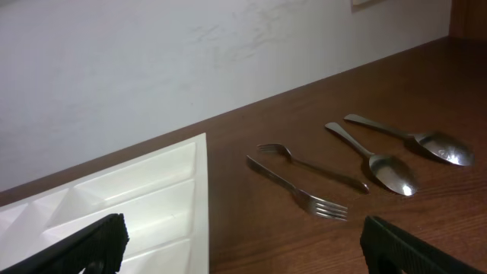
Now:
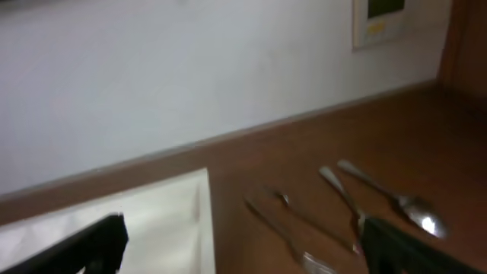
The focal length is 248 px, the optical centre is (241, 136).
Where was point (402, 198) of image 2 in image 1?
[418, 135]
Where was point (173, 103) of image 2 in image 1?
[173, 79]
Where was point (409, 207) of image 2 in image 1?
[427, 142]
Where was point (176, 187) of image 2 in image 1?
[175, 151]
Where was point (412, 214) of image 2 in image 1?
[432, 148]
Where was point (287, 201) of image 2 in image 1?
[290, 154]
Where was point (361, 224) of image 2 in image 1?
[371, 164]
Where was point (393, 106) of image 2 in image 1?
[403, 65]
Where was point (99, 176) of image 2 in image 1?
[104, 160]
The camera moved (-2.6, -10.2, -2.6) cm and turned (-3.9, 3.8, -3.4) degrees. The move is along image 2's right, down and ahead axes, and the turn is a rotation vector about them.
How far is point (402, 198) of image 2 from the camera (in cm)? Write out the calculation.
Match in image 1: (418, 135)
Lens distortion: small
Without the rotation = (418, 135) rotated by (3.9, -3.8, 3.4) degrees = (395, 128)
Disparity in y = 128 - 198 = -70 px
Pixels from centre = 128 - 136 = -8 px
Depth = (focal length · move down - pixels from centre · move ahead) / disparity = (248 · (-10.2) - (-8) · (-2.6)) / (-70) = (-2529.6 - 20.8) / (-70) = -2550.4 / (-70) = 36.4 cm
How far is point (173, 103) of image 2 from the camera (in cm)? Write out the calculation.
Match in image 1: (173, 79)
Lens distortion: small
Without the rotation = (173, 79) rotated by (3.9, -3.8, 3.4) degrees = (158, 55)
Disparity in y = 55 - 103 = -48 px
Pixels from centre = 55 - 136 = -81 px
Depth = (focal length · move down - pixels from centre · move ahead) / disparity = (248 · (-10.2) - (-81) · (-2.6)) / (-48) = (-2529.6 - 210.6) / (-48) = -2740.2 / (-48) = 57.1 cm
